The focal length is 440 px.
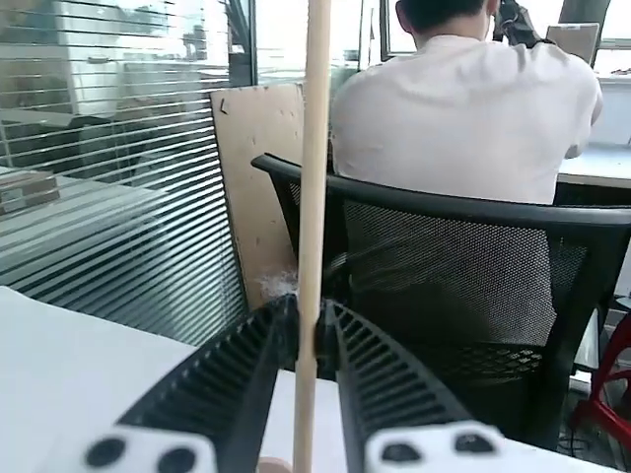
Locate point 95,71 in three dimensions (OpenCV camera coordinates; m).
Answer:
(-0.461, -0.332, 0.895)

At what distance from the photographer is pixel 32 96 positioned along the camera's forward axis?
79.4cm

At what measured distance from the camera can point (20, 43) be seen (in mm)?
774

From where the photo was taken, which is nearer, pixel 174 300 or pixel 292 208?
pixel 292 208

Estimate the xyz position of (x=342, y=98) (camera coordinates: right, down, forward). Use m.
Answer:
(0.031, -0.243, 0.780)

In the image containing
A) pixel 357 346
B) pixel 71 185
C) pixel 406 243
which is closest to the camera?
pixel 357 346

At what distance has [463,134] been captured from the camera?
2.232 ft

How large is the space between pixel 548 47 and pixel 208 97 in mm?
813

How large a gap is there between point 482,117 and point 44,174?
2.555 feet

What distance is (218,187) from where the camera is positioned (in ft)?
4.062

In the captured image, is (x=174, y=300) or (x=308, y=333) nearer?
(x=308, y=333)

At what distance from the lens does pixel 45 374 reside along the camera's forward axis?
19.17 inches

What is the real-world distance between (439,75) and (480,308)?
0.363 meters

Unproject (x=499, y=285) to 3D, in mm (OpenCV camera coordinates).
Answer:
(237, 66, 607)

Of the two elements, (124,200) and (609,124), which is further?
(609,124)

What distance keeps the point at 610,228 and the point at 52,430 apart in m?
0.592

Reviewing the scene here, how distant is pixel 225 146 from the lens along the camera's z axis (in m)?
1.157

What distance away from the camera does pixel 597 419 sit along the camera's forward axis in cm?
128.9

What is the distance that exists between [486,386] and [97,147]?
0.862 m

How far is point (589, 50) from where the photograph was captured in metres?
1.729

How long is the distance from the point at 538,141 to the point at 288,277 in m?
0.934

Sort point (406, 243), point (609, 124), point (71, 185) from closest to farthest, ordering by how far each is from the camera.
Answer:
point (406, 243) → point (71, 185) → point (609, 124)

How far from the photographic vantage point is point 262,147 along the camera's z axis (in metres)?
1.280
